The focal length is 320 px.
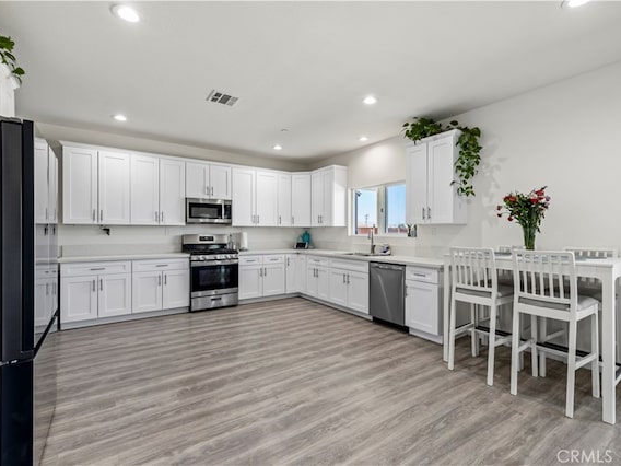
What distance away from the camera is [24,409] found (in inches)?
59.3

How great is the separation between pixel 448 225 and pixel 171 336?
3664mm

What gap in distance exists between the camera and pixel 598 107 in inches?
110

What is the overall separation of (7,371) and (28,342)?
0.13m

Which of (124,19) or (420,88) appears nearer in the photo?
(124,19)

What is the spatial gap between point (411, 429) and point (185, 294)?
3867 millimetres

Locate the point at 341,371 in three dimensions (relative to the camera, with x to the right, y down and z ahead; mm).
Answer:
(281, 1230, 2847)

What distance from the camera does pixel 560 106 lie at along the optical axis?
304 centimetres

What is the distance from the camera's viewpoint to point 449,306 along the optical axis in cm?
333

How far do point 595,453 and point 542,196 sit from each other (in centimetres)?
180

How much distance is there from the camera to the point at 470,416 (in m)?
2.13

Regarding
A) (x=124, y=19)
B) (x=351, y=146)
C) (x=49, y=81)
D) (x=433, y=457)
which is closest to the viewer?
(x=433, y=457)

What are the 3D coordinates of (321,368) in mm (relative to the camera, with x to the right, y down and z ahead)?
(109, 1229, 2920)

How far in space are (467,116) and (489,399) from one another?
10.1ft

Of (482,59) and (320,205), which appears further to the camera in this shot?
(320,205)

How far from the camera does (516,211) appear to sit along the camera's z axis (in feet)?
9.01

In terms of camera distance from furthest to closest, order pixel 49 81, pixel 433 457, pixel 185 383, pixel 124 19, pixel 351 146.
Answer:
pixel 351 146
pixel 49 81
pixel 185 383
pixel 124 19
pixel 433 457

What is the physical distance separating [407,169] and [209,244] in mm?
3422

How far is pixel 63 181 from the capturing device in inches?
168

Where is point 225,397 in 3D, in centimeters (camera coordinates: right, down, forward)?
(-63, 123, 242)

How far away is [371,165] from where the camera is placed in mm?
5296

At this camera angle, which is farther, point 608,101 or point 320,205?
point 320,205

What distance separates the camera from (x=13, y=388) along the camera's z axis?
4.88ft
